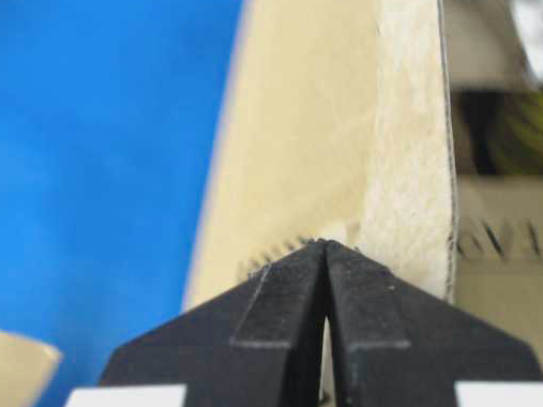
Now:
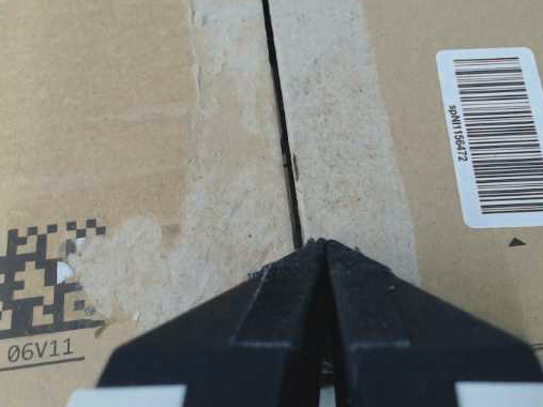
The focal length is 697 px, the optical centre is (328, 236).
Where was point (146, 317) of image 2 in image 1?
hidden
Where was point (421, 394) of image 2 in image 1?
on the gripper
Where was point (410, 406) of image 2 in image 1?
on the gripper
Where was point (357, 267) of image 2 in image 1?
on the gripper
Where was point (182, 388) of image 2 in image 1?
on the gripper
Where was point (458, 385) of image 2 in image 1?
on the gripper
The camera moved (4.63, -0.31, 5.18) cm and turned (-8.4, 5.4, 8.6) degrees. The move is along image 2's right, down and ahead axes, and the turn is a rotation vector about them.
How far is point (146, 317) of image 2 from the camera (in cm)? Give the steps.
Match in image 1: hidden, so can't triangulate
Depth ≈ 16.2 cm
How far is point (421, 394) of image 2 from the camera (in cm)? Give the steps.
Match in image 1: it moves with the camera, so can't triangulate
Depth ≈ 8.3 cm
